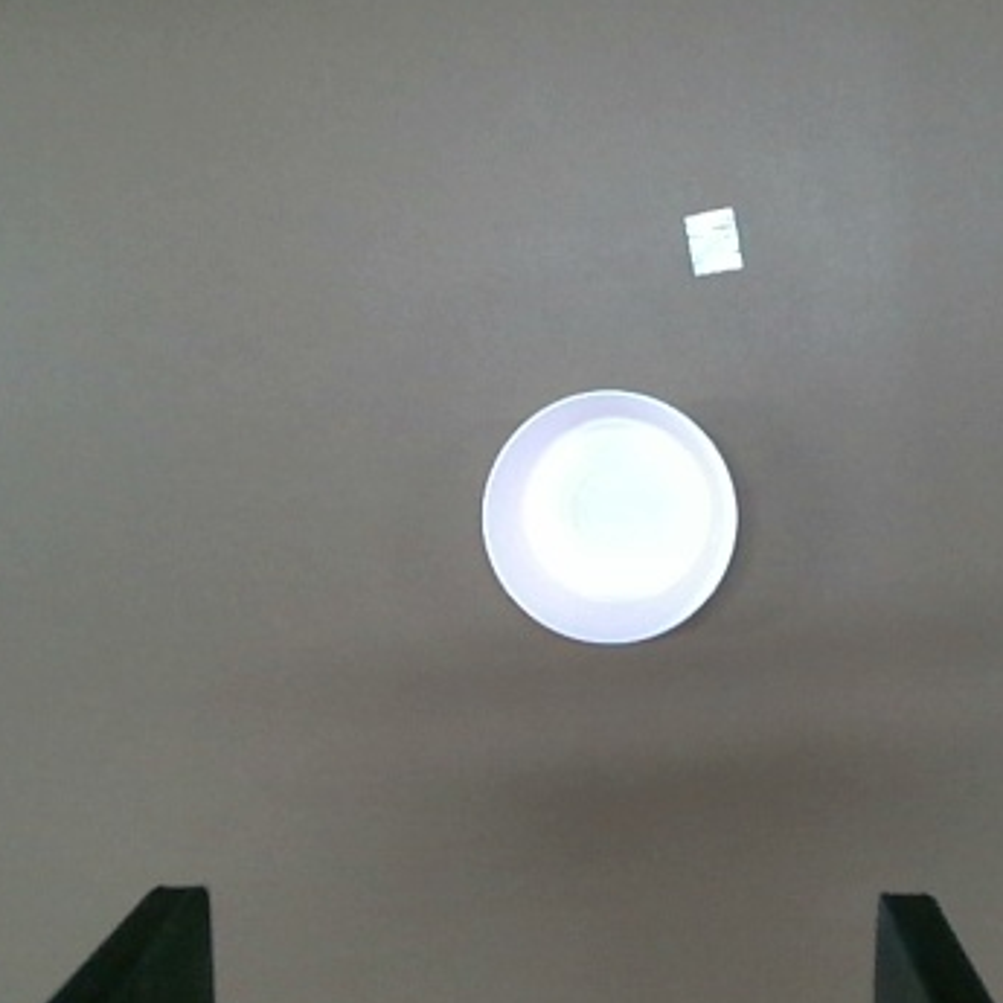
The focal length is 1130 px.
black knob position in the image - black knob not found
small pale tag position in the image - column 713, row 242
